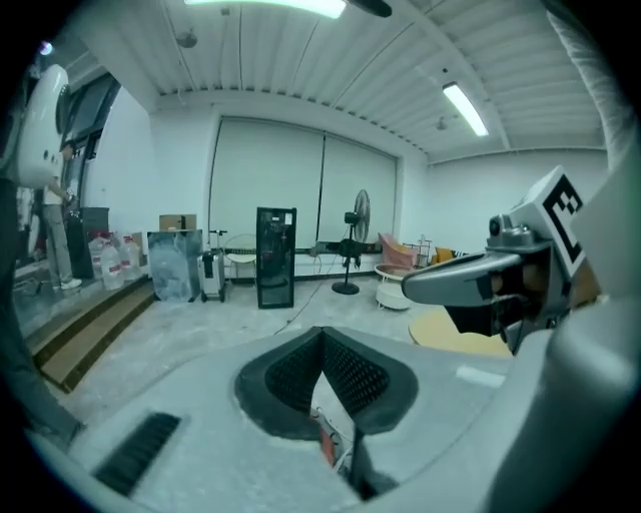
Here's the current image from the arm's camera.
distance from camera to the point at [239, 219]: 2.2 meters
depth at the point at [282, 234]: 1.5 meters
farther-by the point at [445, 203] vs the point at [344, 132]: 0.5 meters
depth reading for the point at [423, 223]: 3.3 meters
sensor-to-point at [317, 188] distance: 2.5 meters
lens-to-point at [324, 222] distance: 2.7 meters
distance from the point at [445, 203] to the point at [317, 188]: 2.9 meters
